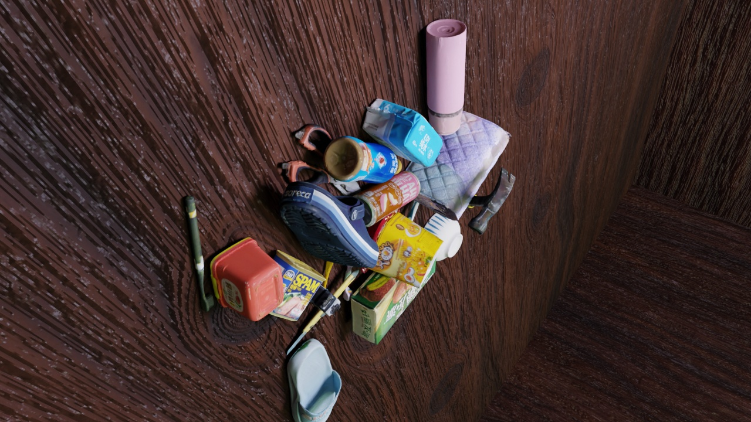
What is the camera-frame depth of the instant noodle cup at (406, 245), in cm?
97.0
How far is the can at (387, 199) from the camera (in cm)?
93.0
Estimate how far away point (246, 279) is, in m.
0.692
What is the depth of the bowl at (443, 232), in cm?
122.2
